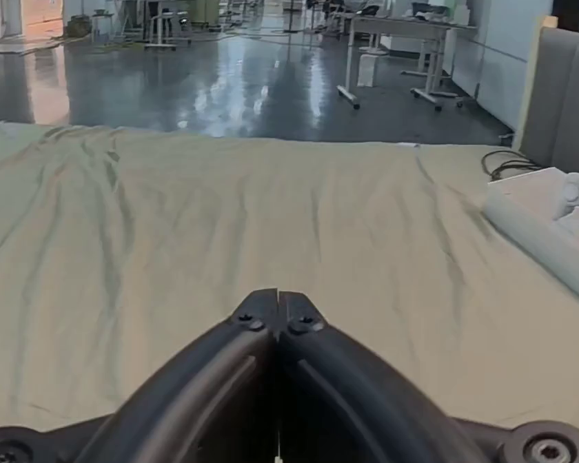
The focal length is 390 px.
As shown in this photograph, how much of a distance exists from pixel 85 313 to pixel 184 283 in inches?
5.33

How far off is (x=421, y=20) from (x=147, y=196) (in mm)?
3260

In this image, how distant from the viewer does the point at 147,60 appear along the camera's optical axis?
4.30 m

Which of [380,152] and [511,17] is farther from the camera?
[511,17]

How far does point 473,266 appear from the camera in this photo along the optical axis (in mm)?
576

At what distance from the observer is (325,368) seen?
8.1cm

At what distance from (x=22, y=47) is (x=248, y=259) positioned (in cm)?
654.0

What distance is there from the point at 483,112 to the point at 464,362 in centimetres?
343.1

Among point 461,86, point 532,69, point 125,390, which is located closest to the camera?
point 125,390

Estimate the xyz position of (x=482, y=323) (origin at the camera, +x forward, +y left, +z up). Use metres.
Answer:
(0.476, -0.248, -0.131)

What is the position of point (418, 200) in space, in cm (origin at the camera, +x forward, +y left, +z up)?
(74.3, -25.2, 5.2)

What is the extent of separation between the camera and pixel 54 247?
53.3cm

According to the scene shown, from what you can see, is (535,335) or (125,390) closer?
(125,390)

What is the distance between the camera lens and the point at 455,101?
3.43 meters

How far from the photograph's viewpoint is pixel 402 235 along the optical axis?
64.3 centimetres

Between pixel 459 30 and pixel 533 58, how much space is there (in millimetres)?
3361

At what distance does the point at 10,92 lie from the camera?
294.2cm

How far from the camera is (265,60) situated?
4459 mm

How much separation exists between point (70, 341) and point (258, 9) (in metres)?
6.78

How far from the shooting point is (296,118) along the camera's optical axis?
8.915ft

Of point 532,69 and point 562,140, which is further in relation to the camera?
point 532,69

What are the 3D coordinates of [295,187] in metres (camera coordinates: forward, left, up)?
(0.771, -0.012, 0.087)

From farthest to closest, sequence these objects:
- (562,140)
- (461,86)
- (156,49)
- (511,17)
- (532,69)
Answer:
(156,49) > (461,86) > (511,17) > (532,69) > (562,140)
